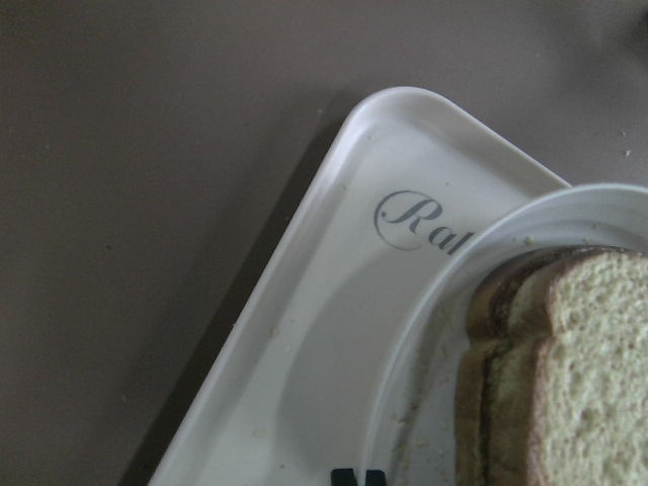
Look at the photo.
**Now find how far the point at (490, 50) is from the point at (153, 252). (in cm) Reply in plain English.**
About 19.3 cm.

**From the point at (443, 210), how far is the point at (294, 103) (cm)? Reply in plain English.**
About 8.3 cm apart.

**Give an estimate of the distance between the point at (596, 281) and the point at (69, 20). (in cm) Reply in plain English.**
Best guess: 21.2 cm.

**camera to the point at (69, 20) longer than camera to the point at (490, 50)?**
No.

**what is distance of the point at (294, 103) to the camera
(in cm) Reply in plain English.**
20.1 cm, roughly.

**Give the depth of the point at (596, 281) relative to the camera. (in cm) Reply in plain English.**
That's 15.8 cm.

